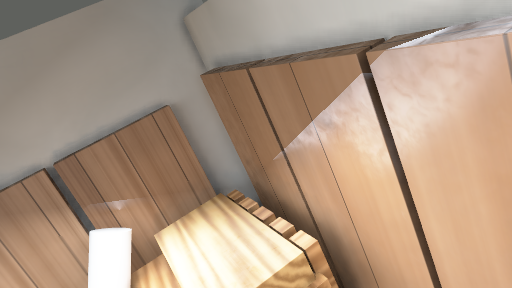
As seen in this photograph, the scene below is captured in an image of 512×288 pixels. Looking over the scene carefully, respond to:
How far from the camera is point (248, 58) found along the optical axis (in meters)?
1.047

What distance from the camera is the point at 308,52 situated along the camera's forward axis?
75.9 cm

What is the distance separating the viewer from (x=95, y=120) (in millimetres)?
1263

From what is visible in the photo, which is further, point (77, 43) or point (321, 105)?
point (77, 43)

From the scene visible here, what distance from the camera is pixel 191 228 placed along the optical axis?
117.6 cm

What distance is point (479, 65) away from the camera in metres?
0.405

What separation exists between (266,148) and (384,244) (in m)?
0.445

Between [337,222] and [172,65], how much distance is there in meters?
0.818

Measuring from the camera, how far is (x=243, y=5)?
3.006 feet

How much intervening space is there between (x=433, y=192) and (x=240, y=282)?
47.1 cm

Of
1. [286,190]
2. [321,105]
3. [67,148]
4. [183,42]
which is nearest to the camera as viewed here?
[321,105]

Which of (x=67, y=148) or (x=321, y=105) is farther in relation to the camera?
(x=67, y=148)

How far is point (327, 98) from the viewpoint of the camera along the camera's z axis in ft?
2.267

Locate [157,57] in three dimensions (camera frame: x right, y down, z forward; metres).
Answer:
(-0.354, -0.311, 1.325)

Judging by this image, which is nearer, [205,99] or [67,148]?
[67,148]

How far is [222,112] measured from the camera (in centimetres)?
129.2

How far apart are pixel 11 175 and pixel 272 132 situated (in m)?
0.855

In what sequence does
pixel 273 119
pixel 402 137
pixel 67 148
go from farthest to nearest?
pixel 67 148
pixel 273 119
pixel 402 137

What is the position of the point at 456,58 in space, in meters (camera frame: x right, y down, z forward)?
(0.231, -0.098, 0.424)

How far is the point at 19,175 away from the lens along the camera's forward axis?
118.8cm

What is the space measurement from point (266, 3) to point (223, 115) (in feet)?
1.770

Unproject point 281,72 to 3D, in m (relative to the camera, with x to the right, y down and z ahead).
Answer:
(0.055, -0.153, 0.789)

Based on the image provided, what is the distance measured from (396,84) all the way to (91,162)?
1033 millimetres
